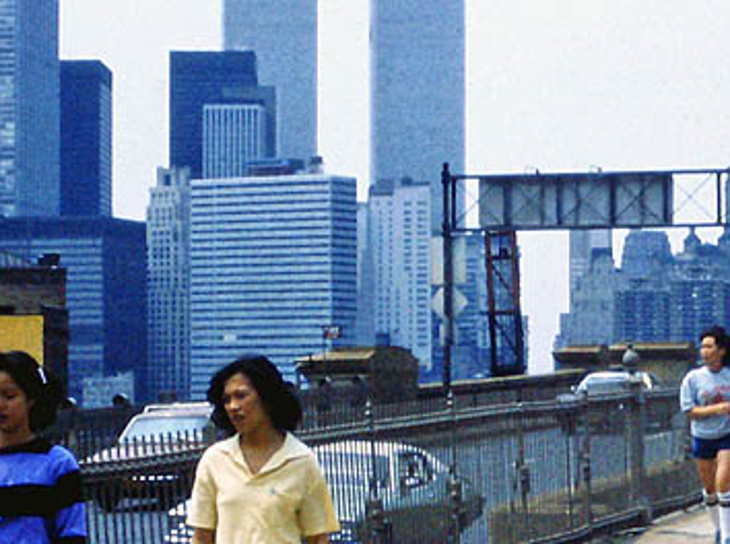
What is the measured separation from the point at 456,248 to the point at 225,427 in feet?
221

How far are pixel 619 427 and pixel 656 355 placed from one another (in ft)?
177

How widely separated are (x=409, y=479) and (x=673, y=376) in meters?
50.0

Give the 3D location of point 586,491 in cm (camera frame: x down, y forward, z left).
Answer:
(181, 1982, -183)

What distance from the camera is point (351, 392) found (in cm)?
4790

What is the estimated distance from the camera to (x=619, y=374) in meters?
53.2

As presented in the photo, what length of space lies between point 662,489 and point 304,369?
133 feet

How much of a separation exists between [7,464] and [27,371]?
0.33 m

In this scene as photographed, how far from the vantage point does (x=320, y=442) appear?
1436 cm

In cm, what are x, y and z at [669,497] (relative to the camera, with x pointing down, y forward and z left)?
(212, 2249, -285)

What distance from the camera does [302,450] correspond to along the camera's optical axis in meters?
8.66

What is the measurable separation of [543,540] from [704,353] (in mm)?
1933

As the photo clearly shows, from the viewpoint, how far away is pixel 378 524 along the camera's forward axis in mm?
15188

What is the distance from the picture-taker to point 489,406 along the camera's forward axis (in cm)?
1777

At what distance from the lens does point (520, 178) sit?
3141 inches

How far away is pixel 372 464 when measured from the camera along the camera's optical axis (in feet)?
49.4

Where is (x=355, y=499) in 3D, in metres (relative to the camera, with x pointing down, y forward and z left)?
(1.41, 14.92, 0.06)

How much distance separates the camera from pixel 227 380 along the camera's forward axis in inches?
338
